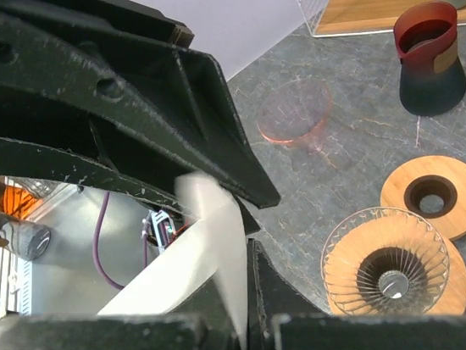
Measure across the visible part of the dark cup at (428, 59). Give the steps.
True size: about 7.0 cm
Endpoints: (400, 63), (458, 55)
Apparent size = sqrt((458 - 400)^2 + (63 - 55)^2) = 59 px
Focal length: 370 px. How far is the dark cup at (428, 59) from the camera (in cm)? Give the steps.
Depth = focal length * true size / apparent size = 370 * 7.0 / 59 = 43.9 cm
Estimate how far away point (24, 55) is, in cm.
11.1
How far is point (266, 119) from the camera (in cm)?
68.7
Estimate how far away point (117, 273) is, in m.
0.69
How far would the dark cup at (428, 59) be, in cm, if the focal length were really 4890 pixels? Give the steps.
Depth = focal length * true size / apparent size = 4890 * 7.0 / 59 = 580.2 cm
